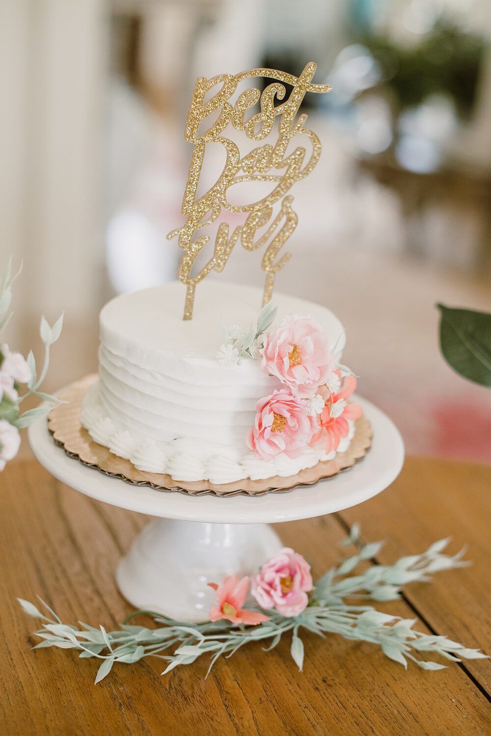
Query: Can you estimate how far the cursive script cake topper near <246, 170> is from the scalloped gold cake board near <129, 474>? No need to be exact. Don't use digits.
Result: Two hundred sixty millimetres
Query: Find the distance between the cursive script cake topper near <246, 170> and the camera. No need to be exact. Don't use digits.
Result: Eight hundred seventy-five millimetres
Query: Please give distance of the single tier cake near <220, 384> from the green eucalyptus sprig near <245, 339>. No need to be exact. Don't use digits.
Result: Thirty-nine millimetres
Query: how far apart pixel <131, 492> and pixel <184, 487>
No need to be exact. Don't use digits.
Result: Thirty-nine millimetres
